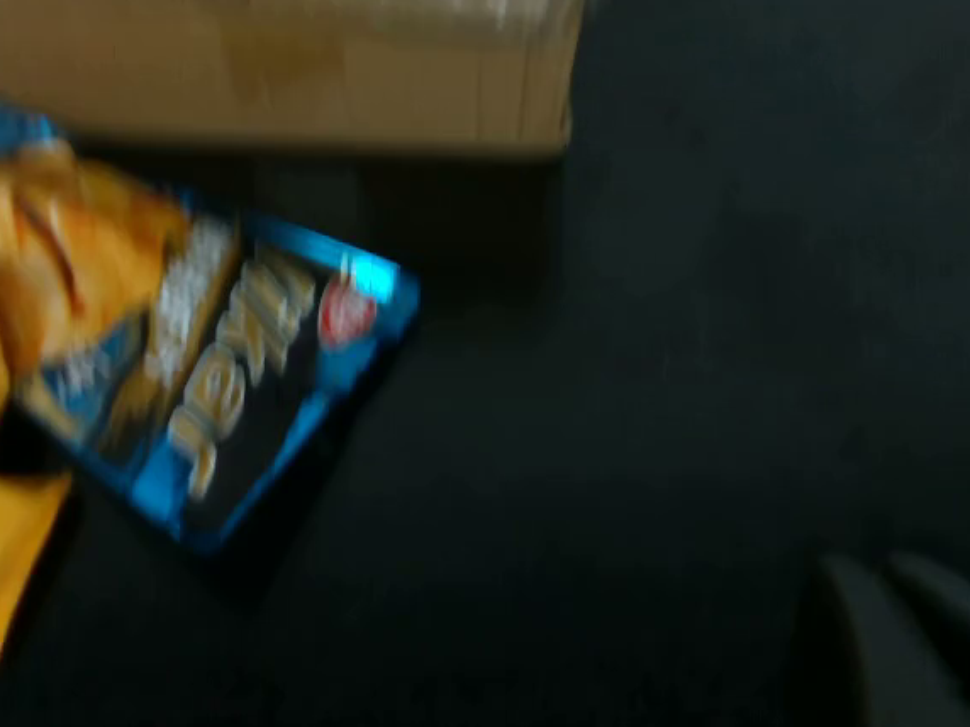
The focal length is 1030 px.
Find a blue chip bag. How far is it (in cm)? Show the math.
Pixel: (195, 405)
Endpoints: (158, 295), (315, 430)
Size in the image = sqrt((315 - 158)^2 + (430 - 295)^2) = 207 px
Real size: about 8.0 cm
Depth = focal length * real size / size in the image = 1030 * 8.0 / 207 = 39.8 cm
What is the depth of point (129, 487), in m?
0.38
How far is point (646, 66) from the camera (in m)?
0.53
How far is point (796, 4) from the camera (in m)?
0.55
